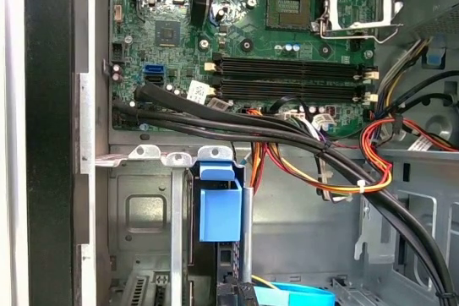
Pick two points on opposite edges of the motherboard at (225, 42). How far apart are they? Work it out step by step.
Physical span ≈ 24.4 cm
Opposite edges: (111, 39), (373, 47)
Span in pixels = √((373 − 111)² + (47 − 39)²) = 262 px
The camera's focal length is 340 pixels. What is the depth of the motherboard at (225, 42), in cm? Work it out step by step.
Depth = focal length × physical span ÷ span in pixels = 340 × 24.4 ÷ 262 = 31.7 cm
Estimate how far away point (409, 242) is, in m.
0.225
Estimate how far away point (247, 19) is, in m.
0.304
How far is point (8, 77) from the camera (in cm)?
29.9
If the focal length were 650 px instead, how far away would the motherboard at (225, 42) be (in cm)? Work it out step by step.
Depth = focal length × physical span ÷ span in pixels = 650 × 24.4 ÷ 262 = 60.5 cm
